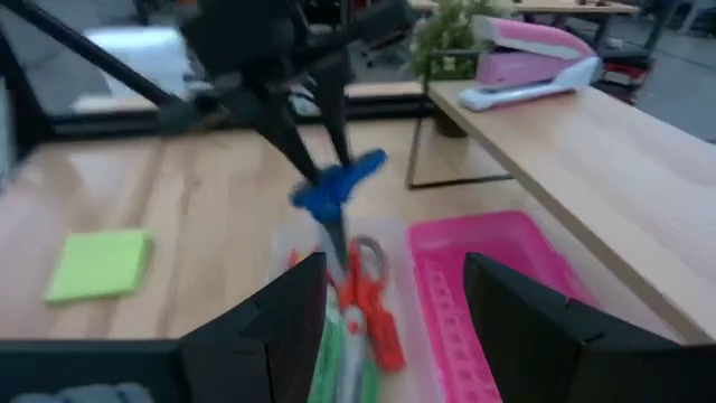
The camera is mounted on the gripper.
Operator: To get my fingers lined up with the pink tray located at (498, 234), which way and how far do I move sideways? Use inches. Return JSON. Use signs: + is right.
Robot: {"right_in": 5.7}
Operator: After going 7 inches forward, am I still short of the pink tray? Return JSON.
Robot: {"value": true}
